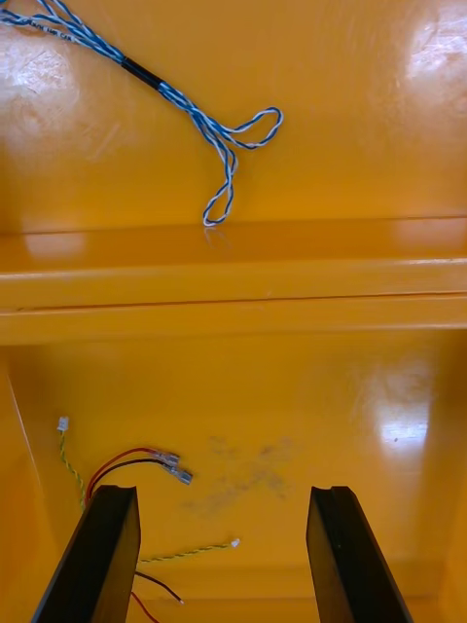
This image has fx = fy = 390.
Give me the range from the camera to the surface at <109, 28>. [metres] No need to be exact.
That's 0.17 metres.
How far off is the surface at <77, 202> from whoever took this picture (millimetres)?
That's 198 millimetres.
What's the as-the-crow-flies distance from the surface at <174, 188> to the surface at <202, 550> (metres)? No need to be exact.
They're about 0.26 metres apart.
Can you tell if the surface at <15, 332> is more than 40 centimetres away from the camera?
No.
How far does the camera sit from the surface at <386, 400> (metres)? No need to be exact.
Roughly 0.24 metres from the viewpoint.
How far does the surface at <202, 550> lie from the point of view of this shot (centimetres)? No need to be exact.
Depth: 29 centimetres.
